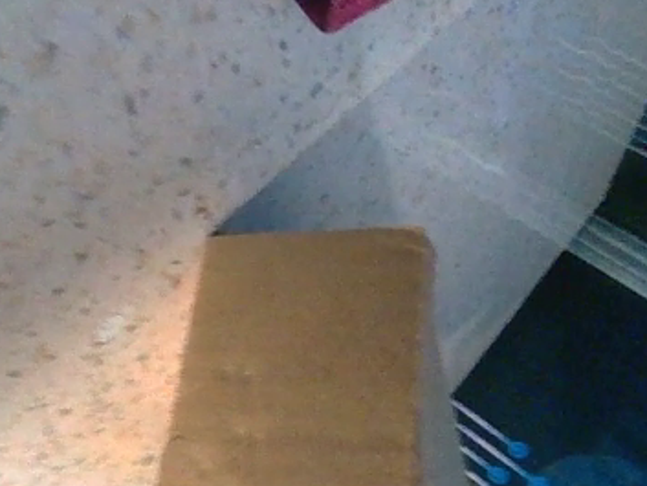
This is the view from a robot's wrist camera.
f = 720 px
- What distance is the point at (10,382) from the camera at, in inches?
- Approx. 5.2 inches.
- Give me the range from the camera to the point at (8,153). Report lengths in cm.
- Approx. 10.3 centimeters.
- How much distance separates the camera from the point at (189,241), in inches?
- Approx. 6.2 inches.
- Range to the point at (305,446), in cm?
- Approx. 12.5 centimeters.
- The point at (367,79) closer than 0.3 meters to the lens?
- Yes.
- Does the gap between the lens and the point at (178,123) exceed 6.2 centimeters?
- Yes.
